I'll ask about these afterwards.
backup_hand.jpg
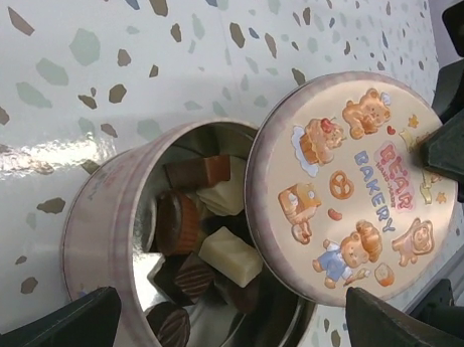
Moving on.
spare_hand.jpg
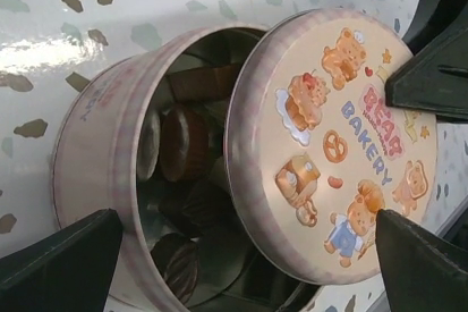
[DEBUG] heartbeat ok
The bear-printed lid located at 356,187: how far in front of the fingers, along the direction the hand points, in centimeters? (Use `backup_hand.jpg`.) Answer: About 7.9 cm, forward only.
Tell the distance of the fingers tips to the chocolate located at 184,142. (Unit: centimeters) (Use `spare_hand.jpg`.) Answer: 6.8 cm, roughly.
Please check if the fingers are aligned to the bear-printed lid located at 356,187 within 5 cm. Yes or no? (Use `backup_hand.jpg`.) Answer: No.
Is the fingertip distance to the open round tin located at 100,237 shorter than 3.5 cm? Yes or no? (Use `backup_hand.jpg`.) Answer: No.
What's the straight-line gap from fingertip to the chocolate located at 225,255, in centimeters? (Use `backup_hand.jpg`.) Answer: 8.4 cm in a straight line.
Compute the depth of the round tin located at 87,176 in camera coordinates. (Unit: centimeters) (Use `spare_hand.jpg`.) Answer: 16.1 cm or so.
